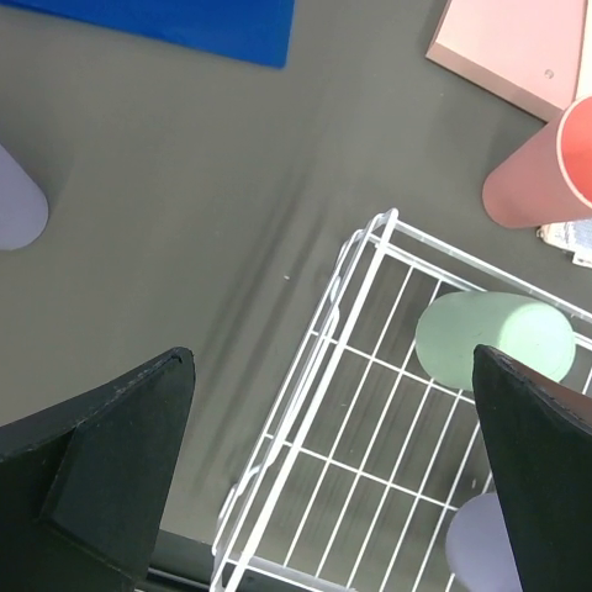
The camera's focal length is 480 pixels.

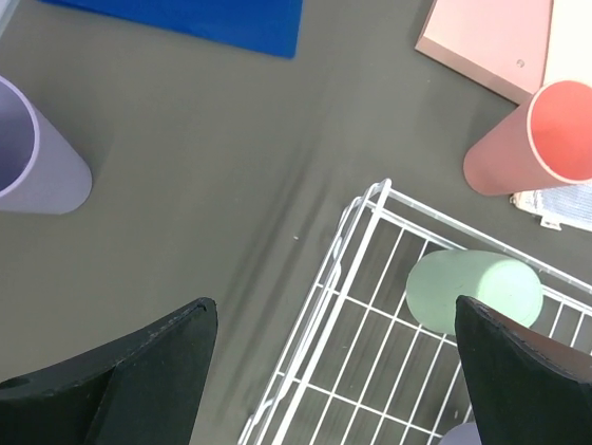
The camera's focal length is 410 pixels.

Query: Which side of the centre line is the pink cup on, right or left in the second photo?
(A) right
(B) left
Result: A
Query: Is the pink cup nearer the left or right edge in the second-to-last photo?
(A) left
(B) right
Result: B
